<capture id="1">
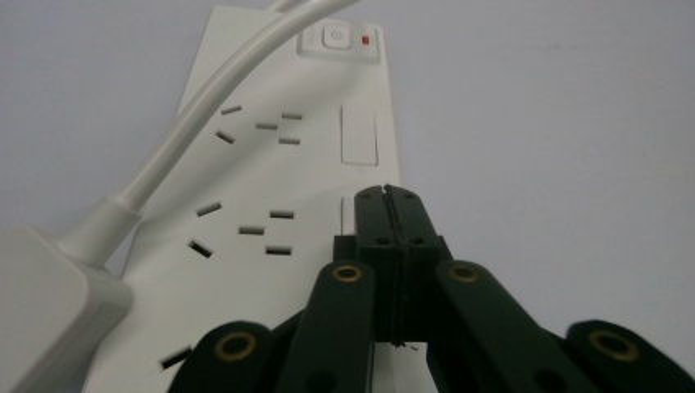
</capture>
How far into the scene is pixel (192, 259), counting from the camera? It's roughly 11 cm from the lens.
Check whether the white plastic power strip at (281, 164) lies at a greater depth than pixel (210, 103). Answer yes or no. yes
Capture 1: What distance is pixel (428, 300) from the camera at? About 8 cm.
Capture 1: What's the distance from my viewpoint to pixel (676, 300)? Depth: 15 cm.
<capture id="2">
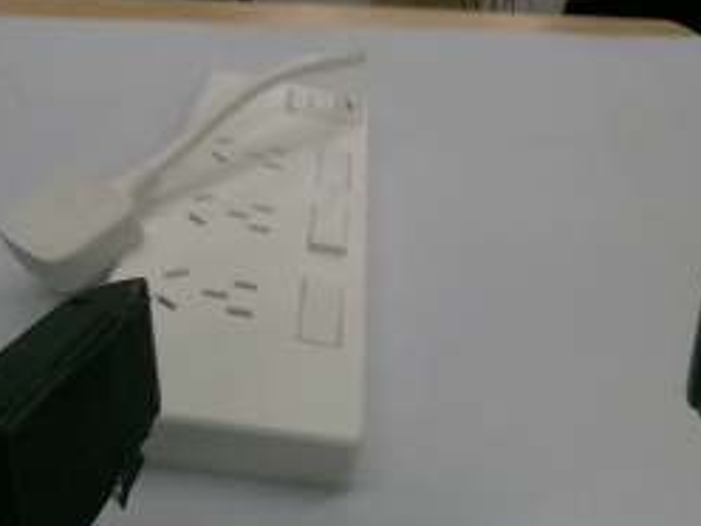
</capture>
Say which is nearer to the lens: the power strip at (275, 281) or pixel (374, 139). The power strip at (275, 281).
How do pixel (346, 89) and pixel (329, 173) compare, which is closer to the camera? It's pixel (329, 173).
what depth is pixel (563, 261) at Roughly 30 cm from the viewpoint.
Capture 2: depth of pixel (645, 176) 38 cm, roughly.
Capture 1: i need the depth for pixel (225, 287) Looks like 10 cm.
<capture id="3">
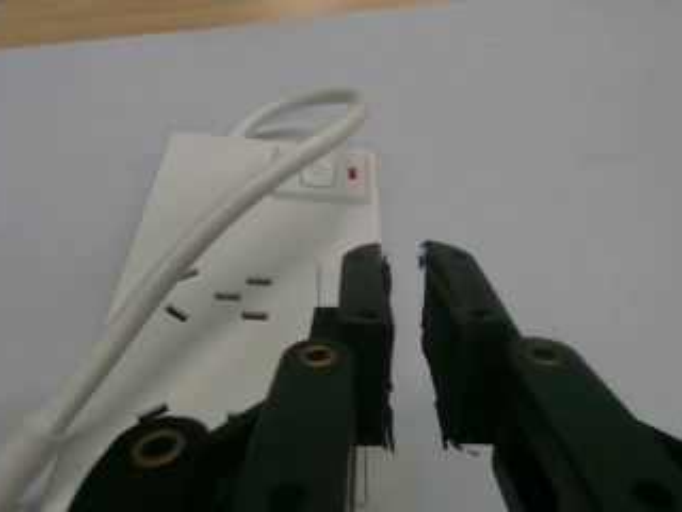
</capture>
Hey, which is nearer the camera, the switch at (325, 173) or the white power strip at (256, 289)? The white power strip.
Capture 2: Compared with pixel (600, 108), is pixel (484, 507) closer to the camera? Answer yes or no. yes
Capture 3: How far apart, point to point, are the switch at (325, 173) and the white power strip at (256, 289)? It's about 6 cm.
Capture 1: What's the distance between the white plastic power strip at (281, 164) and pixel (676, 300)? Somewhere around 17 cm.
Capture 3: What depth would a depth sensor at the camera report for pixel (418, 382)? It's roughly 16 cm from the lens.
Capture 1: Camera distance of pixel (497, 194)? Estimated at 17 cm.
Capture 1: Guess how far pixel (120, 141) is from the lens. Roughly 15 cm from the viewpoint.
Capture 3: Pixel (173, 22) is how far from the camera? Roughly 32 cm.
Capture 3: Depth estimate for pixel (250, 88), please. Maybe 26 cm.
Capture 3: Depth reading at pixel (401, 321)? Its depth is about 18 cm.
